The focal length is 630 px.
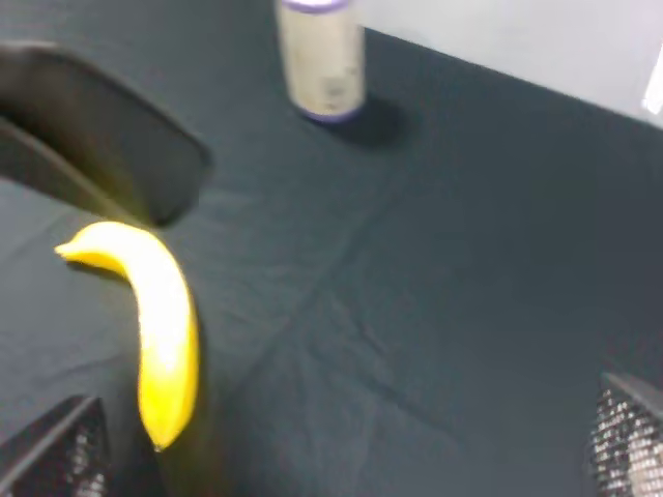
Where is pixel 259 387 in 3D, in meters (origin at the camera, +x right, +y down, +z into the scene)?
(-0.047, 0.086, 0.398)

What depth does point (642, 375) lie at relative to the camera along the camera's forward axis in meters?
0.40

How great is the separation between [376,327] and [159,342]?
0.14m

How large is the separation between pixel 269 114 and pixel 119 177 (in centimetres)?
37.5

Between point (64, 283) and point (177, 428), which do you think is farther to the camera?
point (64, 283)

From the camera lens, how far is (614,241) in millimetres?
473

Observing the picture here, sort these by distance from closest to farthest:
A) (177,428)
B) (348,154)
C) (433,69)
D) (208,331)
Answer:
(177,428)
(208,331)
(348,154)
(433,69)

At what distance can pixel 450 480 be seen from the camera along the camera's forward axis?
1.185 feet

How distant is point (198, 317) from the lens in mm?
432

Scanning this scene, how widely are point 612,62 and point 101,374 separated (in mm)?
487

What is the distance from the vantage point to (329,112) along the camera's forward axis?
555 mm

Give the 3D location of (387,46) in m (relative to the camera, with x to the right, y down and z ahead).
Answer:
(0.054, -0.205, 0.634)

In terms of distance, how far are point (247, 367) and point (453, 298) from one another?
5.86 inches

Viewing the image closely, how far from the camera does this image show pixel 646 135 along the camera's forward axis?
0.55 metres

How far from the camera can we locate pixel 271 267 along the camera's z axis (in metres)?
0.46

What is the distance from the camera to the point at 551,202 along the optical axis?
1.635ft

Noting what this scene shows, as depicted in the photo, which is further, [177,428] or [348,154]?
[348,154]

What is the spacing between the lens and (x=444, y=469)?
1.197 feet

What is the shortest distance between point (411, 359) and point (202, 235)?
0.18m

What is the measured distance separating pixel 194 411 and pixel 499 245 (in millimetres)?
247

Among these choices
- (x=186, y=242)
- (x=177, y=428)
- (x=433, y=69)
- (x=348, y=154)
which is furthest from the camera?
(x=433, y=69)

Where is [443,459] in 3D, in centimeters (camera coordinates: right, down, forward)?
(6.4, 12.1, 36.9)

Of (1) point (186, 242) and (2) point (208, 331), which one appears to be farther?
(1) point (186, 242)
